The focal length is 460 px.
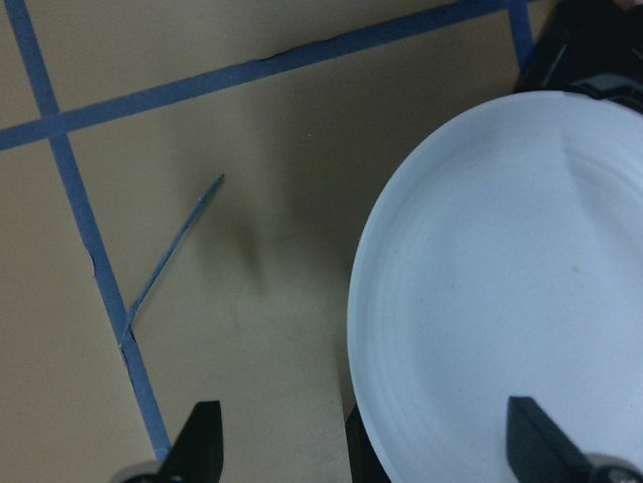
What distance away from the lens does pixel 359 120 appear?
222 millimetres

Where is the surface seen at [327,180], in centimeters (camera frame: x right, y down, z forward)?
(0.1, -2.9, 22.4)

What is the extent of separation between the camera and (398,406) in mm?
208

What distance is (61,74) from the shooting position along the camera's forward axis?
215mm

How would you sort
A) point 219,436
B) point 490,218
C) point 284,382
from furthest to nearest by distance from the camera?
point 284,382
point 490,218
point 219,436

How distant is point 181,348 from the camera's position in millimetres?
233

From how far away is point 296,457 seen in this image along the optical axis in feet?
0.790

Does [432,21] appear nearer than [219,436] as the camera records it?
No

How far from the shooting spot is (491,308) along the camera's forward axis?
21.7 cm

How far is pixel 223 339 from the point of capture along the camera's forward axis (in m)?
0.232

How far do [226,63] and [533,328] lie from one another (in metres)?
0.191

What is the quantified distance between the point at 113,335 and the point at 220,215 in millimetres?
81

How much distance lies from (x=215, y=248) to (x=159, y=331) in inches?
2.01

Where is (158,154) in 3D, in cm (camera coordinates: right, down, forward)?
(-8.0, -4.1, 22.1)

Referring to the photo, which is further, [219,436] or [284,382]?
[284,382]

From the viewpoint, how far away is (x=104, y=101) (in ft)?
0.711

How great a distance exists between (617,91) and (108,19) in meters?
0.236

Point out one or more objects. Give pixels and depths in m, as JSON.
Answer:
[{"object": "plate", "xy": [503, 302], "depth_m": 0.217}]
